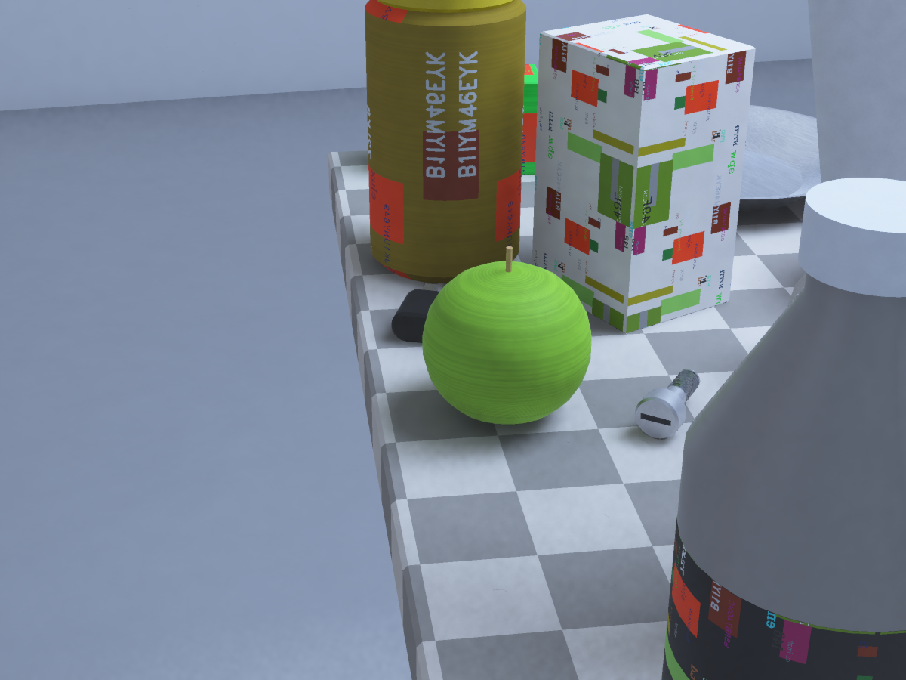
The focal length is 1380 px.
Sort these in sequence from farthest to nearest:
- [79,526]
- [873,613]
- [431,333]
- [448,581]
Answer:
[79,526], [431,333], [448,581], [873,613]

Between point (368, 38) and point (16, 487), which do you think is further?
point (16, 487)

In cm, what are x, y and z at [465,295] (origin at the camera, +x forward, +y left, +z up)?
(54.4, -0.5, 1.8)

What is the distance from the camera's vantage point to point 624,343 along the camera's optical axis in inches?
25.10

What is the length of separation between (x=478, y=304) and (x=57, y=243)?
2.176 metres

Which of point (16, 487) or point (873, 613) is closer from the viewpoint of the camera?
point (873, 613)

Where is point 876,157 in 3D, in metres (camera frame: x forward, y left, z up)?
(0.368, -0.113, 0.049)

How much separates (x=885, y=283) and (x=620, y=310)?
0.385 m

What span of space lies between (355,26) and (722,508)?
327.0cm

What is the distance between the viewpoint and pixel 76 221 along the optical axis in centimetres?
267.7

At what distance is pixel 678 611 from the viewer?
0.999 feet

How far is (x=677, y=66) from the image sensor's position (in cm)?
59.9

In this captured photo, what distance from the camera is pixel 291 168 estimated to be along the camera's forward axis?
2.952 metres

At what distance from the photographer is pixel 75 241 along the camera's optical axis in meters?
2.585

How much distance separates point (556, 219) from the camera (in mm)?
670

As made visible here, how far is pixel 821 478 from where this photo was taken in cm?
26.6

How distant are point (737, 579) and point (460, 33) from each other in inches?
15.96
